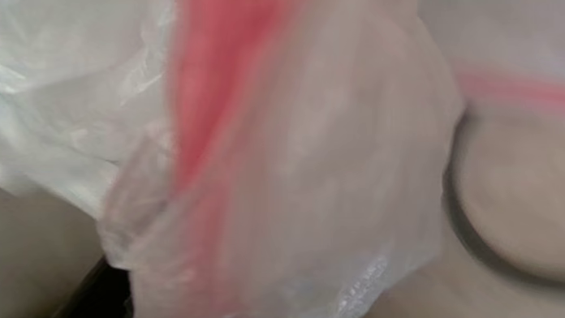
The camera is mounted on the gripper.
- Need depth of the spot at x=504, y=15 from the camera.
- 30.3 centimeters
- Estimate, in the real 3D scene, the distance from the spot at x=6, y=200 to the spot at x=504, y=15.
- 53.5 centimeters
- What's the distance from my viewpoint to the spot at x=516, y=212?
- 44.9 centimeters
